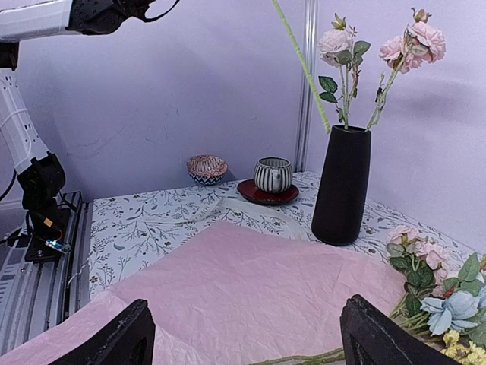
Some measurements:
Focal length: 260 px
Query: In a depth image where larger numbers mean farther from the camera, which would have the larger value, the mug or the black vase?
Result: The mug.
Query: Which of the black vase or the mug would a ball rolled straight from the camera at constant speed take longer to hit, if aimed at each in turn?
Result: The mug.
